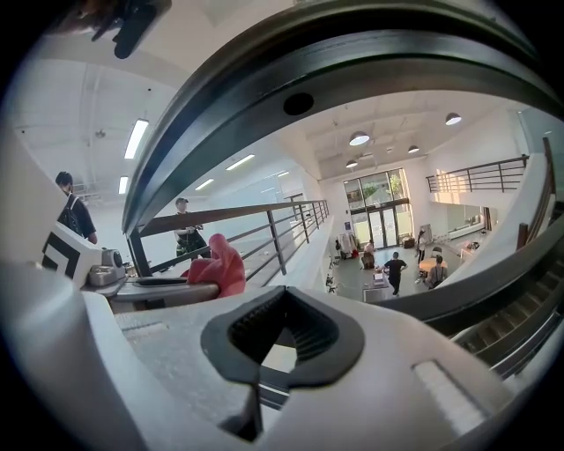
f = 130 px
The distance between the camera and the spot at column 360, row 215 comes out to 6.4 m.
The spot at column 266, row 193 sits 4.8 m from the camera.
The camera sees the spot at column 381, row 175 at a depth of 5.8 m.
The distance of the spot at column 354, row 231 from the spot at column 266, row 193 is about 5.0 m.
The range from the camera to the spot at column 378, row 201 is 6.0 m.
